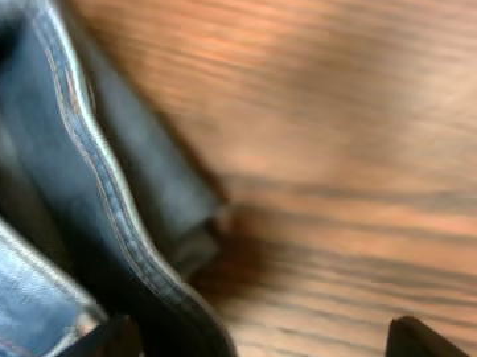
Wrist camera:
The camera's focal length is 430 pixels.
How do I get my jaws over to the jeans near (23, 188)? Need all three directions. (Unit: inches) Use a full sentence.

To bring the fingertips to the jeans near (23, 188), the gripper must move 3.0 inches left, 0.5 inches up and 2.0 inches forward.

